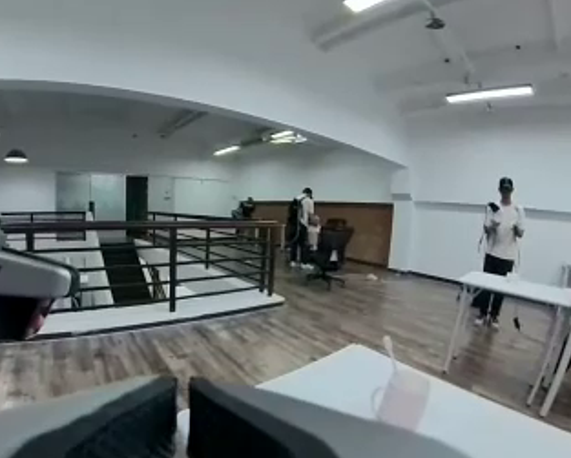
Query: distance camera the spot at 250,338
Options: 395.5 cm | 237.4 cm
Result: 237.4 cm
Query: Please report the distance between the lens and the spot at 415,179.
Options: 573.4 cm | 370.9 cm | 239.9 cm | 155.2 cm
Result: 573.4 cm
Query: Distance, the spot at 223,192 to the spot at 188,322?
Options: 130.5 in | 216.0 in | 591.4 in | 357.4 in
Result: 130.5 in
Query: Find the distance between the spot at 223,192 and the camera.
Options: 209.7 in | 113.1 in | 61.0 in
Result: 209.7 in
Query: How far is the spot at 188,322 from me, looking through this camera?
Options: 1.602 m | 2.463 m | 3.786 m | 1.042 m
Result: 2.463 m
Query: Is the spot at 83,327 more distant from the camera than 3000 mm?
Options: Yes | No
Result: No
